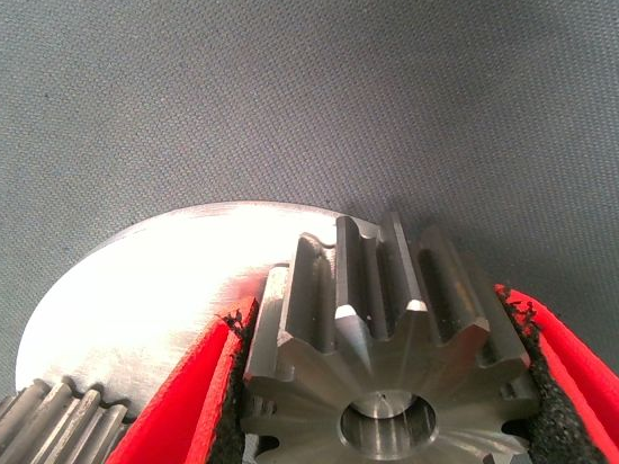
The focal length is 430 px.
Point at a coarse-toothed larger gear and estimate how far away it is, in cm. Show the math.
Position in the image: (389, 357)
Opposite edges: (253, 339), (519, 339)
Apparent size = 519 − 253 = 266 px
Actual size ≈ 4.5 cm
Distance = focal length × actual size / apparent size = 430 × 4.5 / 266 = 7.3 cm
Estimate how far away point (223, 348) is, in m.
0.079
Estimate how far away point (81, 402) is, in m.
0.107
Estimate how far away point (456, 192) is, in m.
0.097
